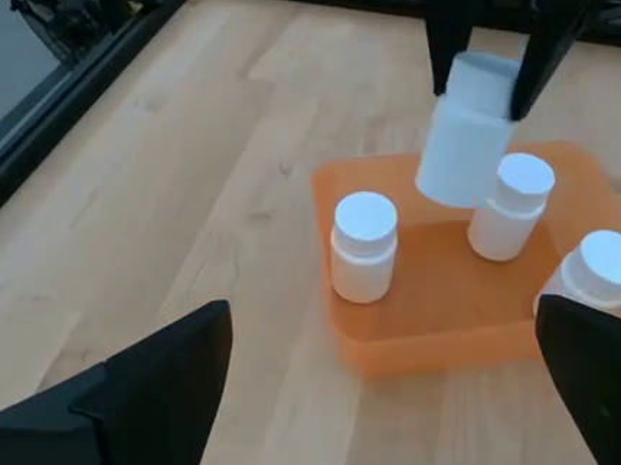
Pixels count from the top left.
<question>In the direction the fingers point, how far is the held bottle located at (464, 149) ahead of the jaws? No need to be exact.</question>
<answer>12 cm.</answer>
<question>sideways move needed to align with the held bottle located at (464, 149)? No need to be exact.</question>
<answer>From here, 5 cm right.</answer>
